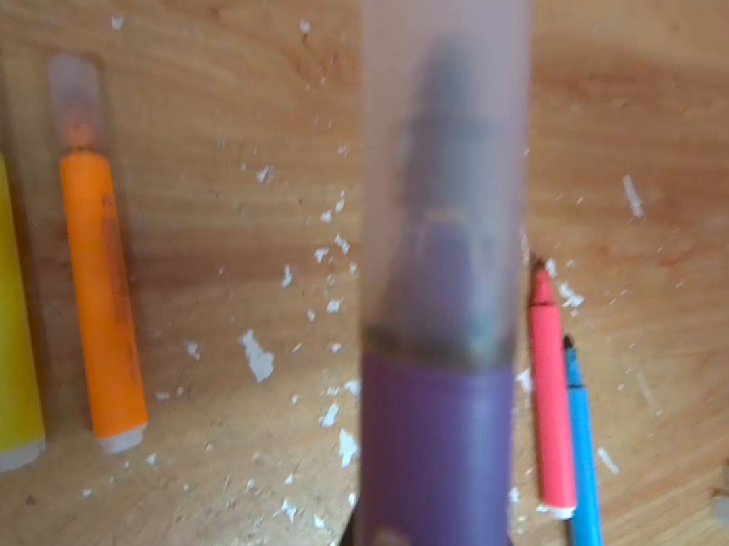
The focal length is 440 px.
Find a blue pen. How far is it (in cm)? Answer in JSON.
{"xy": [585, 525], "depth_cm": 22.6}
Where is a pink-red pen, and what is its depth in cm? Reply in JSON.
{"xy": [545, 317], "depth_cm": 24.1}
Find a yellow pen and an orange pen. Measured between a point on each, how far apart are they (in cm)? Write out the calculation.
Yellow pen: pixel (6, 415), depth ≈ 13.8 cm
Orange pen: pixel (108, 333), depth ≈ 15.3 cm
Gap in the image plane ≈ 3.0 cm
Depth gap = 15.3 - 13.8 = 1.5 cm
Distance = √(gap in the image plane² + depth gap²) = √(3.0² + 1.5²) = 3.4 cm
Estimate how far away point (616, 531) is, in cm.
24.8
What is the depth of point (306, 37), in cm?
22.0
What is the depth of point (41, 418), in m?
0.146
